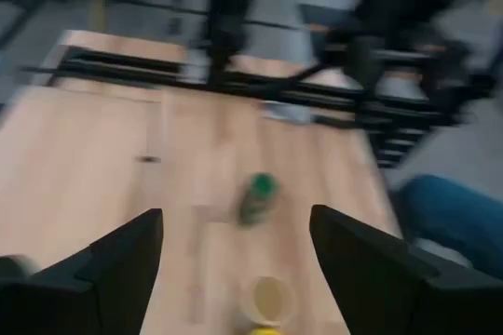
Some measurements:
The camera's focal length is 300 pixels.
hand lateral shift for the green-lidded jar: 67 mm to the right
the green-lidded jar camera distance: 455 mm
